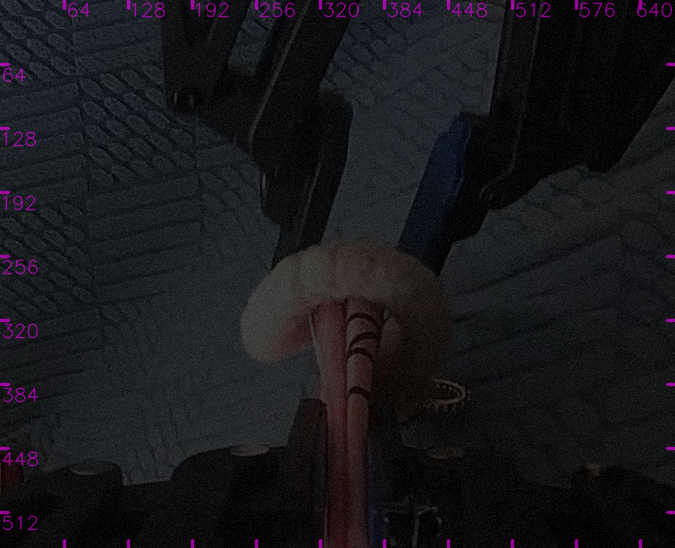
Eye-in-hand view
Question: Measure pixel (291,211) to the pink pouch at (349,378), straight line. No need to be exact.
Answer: 60 mm

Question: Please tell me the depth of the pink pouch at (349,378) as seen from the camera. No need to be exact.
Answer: 134 mm

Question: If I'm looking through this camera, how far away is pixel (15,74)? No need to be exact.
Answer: 359 mm

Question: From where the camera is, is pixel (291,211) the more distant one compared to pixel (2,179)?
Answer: no

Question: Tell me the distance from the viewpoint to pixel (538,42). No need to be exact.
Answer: 130 mm

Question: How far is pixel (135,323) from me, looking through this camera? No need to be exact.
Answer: 416 mm

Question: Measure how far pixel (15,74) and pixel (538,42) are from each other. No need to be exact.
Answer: 323 mm

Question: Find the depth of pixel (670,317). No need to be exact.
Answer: 180 mm

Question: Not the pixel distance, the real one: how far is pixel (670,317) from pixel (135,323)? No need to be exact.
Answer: 317 mm

